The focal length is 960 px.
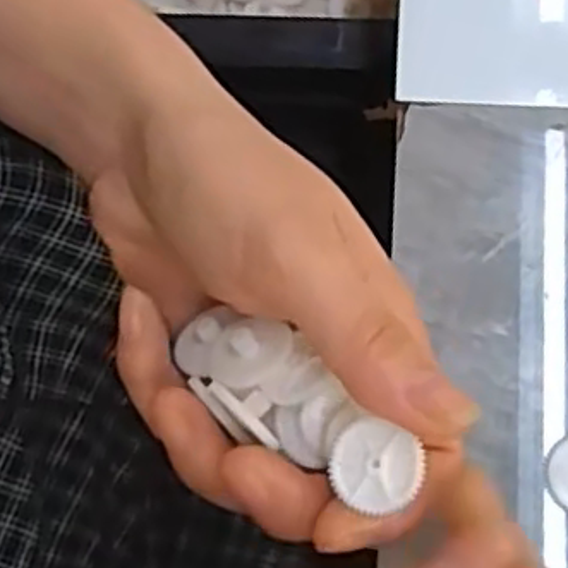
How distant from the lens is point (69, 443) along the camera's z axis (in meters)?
0.350

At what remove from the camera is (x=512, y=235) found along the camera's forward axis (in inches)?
10.97

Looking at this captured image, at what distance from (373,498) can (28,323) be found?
6.17 inches

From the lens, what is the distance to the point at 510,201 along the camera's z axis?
281 mm

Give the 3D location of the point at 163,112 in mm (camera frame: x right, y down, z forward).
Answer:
(-29, -43, 242)

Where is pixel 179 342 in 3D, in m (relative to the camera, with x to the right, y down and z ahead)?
(-0.026, 0.015, 0.259)

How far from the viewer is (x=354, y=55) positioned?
0.386 metres

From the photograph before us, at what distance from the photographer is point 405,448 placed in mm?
219

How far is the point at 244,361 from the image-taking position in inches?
9.59

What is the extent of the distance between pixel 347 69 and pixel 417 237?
0.424 feet

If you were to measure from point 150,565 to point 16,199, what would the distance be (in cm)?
13.5

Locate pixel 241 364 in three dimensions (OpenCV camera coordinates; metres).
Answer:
(-0.010, 0.020, 0.244)

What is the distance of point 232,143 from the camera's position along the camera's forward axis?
0.238 meters

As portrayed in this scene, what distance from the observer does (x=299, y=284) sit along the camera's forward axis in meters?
0.222

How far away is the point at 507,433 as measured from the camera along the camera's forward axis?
10.57 inches

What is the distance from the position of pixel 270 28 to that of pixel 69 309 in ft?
0.480

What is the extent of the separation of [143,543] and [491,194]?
172mm
